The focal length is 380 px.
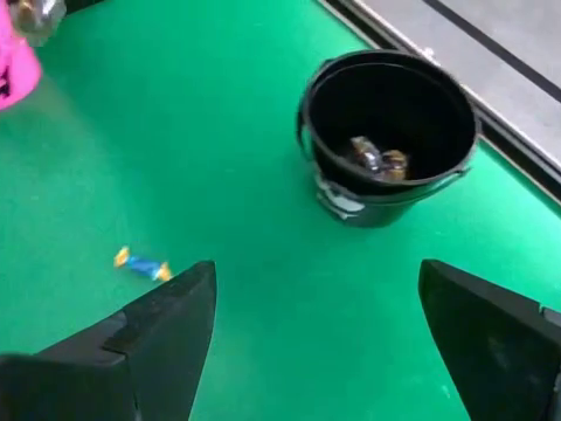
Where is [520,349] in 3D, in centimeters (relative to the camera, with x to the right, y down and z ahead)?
(4.3, 2.5, 6.7)

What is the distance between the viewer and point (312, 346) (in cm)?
34.0

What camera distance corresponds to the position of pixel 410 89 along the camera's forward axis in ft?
1.181

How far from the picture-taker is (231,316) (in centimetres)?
35.2

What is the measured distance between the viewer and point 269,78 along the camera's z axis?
0.490 meters

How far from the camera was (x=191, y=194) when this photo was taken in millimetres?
410

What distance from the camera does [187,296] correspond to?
8.2 centimetres

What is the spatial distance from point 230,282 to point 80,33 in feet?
1.375

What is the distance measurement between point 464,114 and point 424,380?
23.4 centimetres

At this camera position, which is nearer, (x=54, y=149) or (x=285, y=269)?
(x=285, y=269)

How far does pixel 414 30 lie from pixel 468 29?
268 mm

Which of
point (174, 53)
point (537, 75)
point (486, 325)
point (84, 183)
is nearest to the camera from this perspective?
point (486, 325)

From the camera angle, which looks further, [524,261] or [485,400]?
[524,261]

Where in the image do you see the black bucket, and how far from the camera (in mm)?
[389, 117], 395 mm

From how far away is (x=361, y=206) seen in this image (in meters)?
0.335

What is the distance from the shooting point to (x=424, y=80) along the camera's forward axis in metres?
0.346

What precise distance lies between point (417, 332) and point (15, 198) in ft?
1.412

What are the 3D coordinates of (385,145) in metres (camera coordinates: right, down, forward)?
(0.116, -0.072, 0.418)
